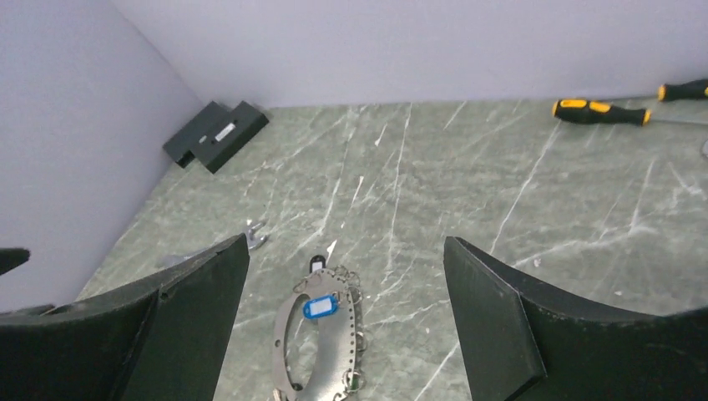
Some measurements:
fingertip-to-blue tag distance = 12.9 inches
